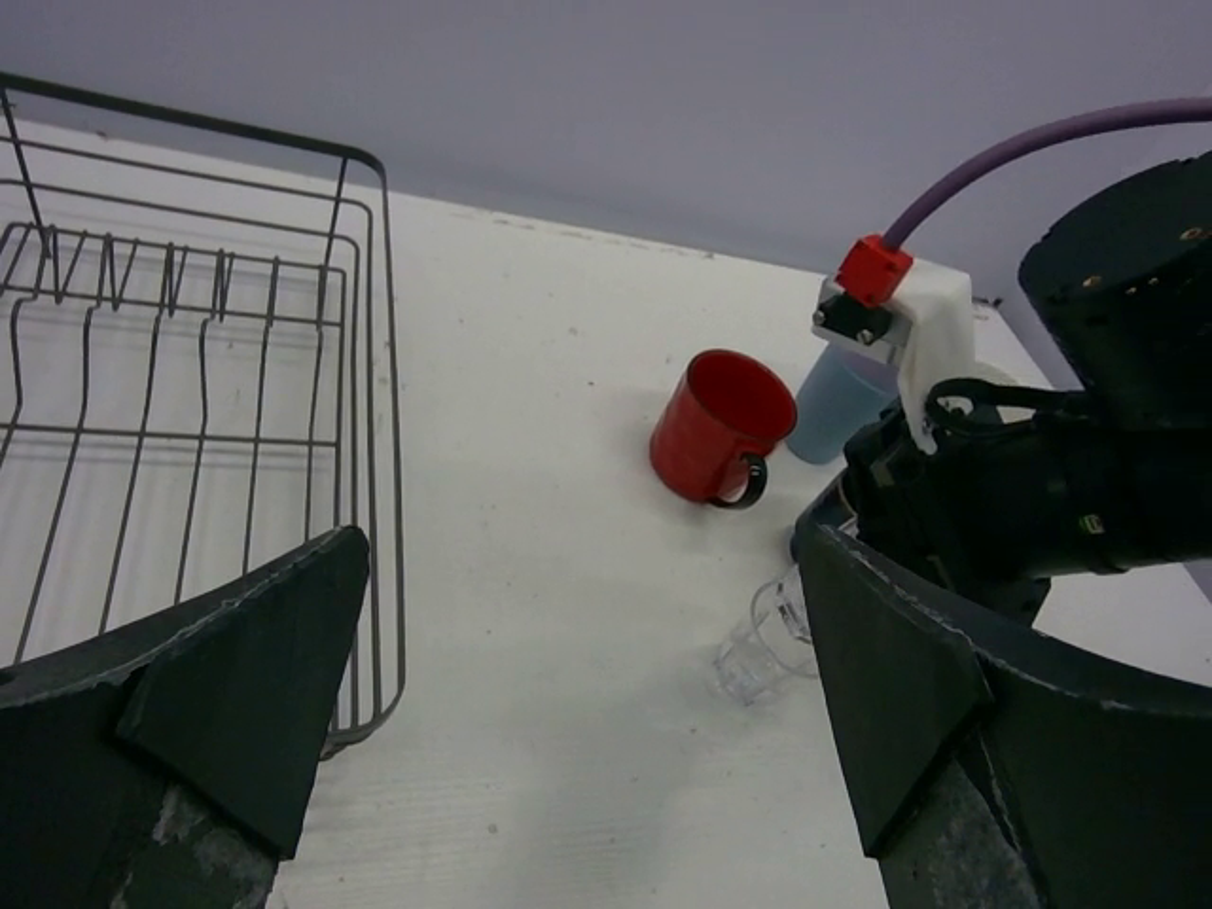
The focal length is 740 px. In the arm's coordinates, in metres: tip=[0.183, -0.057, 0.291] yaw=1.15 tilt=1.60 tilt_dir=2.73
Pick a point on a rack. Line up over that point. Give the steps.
Rack: pixel (199, 364)
Going straight down, the gripper lands at: (395, 905)
Offset right in the picture ≈ -0.189 m
Offset up in the picture ≈ 0.298 m
Picture right, in the arm's axes = (cos(yaw), sin(yaw)) = (cos(1.15), sin(1.15)) = (0.408, 0.913)
Picture up, in the arm's axes = (-sin(yaw), cos(yaw)) = (-0.913, 0.408)
Move = offset right · picture right + offset up · picture up = -0.189 · (0.408, 0.913) + 0.298 · (-0.913, 0.408) = (-0.349, -0.051) m
New position = tip + move = (0.183, -0.057) + (-0.349, -0.051) = (-0.166, -0.108) m
Length of the move = √((-0.349)² + (-0.051)²) = 0.353 m
Lined up already (within 0.02 m)? 0.353 ≥ 0.02, so no
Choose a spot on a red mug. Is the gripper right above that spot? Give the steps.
Red mug: pixel (733, 444)
Going straight down, the gripper lands at: (395, 905)
Offset right in the picture ≈ 0.164 m
Offset up in the picture ≈ 0.274 m
Picture right, in the arm's axes = (cos(yaw), sin(yaw)) = (cos(1.15), sin(1.15)) = (0.408, 0.913)
Picture up, in the arm's axes = (-sin(yaw), cos(yaw)) = (-0.913, 0.408)
Move = offset right · picture right + offset up · picture up = 0.164 · (0.408, 0.913) + 0.274 · (-0.913, 0.408) = (-0.183, 0.262) m
New position = tip + move = (0.183, -0.057) + (-0.183, 0.262) = (0.000, 0.205) m
Length of the move = √((-0.183)² + 0.262²) = 0.320 m
Lined up (within 0.02 m)? 0.320 ≥ 0.02, so no
